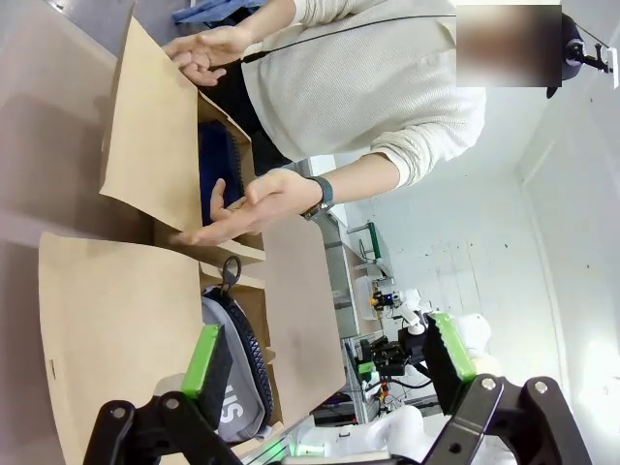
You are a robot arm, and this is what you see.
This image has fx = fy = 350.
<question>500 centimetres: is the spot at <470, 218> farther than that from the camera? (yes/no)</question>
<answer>no</answer>
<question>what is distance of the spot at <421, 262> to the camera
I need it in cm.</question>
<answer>368.8 centimetres</answer>
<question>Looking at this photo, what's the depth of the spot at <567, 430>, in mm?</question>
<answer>66 millimetres</answer>
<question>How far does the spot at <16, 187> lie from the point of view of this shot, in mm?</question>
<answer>258 millimetres</answer>
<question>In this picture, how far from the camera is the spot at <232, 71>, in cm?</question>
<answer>80.8 centimetres</answer>
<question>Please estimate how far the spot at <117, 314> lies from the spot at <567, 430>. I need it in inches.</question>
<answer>12.5 inches</answer>
